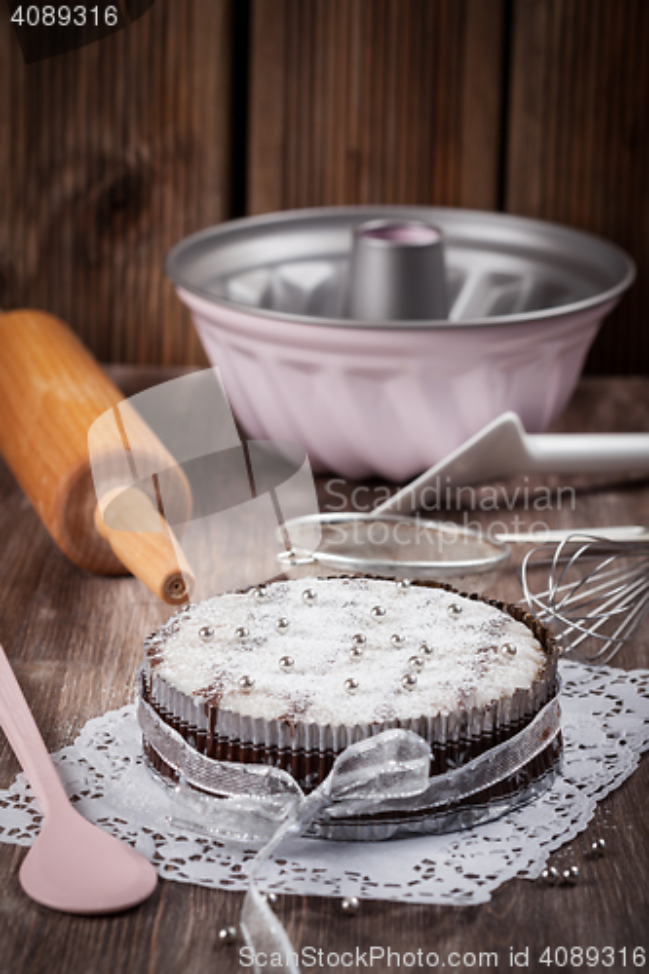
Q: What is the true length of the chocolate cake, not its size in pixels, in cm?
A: Probably 17.0 centimeters.
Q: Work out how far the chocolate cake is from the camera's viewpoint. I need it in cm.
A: Maybe 71.6 centimeters.
